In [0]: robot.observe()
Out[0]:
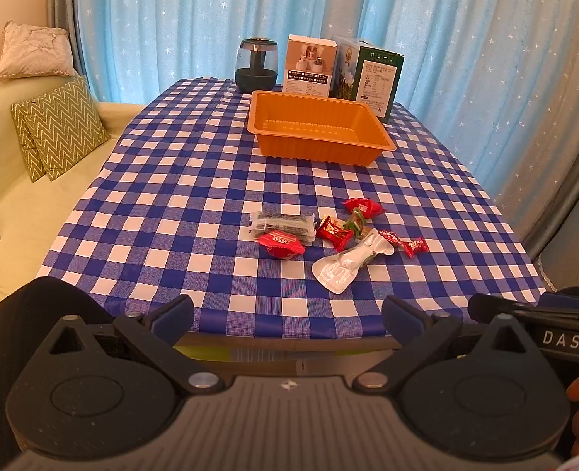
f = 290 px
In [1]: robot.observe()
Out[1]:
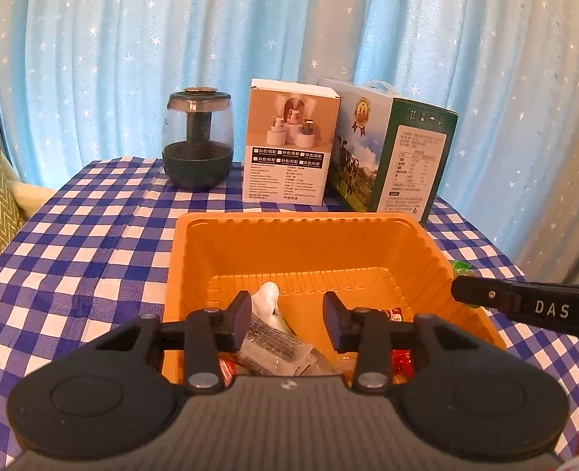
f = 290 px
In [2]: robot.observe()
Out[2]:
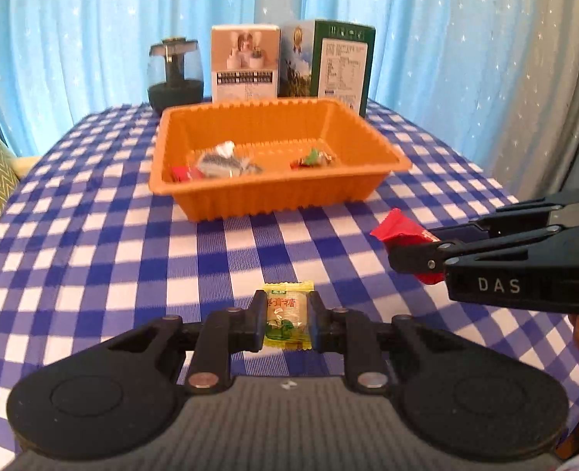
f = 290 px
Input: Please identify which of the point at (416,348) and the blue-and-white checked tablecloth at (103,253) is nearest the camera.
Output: point at (416,348)
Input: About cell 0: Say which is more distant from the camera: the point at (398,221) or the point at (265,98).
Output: point at (265,98)
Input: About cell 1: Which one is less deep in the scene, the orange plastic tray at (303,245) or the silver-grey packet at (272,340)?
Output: silver-grey packet
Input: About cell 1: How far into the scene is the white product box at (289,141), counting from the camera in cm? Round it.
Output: 42
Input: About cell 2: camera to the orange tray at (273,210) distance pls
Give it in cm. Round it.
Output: 32
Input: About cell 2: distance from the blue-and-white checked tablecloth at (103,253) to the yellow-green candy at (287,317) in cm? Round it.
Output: 21
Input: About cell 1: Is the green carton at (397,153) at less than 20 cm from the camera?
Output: no
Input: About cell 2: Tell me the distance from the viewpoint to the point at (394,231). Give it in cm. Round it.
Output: 18
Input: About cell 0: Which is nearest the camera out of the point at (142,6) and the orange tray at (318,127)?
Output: orange tray at (318,127)
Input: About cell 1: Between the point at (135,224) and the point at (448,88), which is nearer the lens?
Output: point at (135,224)
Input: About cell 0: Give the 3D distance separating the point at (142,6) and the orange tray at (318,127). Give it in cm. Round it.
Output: 107
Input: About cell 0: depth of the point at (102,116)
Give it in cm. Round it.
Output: 110
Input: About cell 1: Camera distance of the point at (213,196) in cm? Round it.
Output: 46
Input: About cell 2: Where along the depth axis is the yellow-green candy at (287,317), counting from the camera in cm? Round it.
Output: 15
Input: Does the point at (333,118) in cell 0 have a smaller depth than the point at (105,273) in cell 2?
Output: no
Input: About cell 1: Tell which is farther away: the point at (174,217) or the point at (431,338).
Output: point at (174,217)
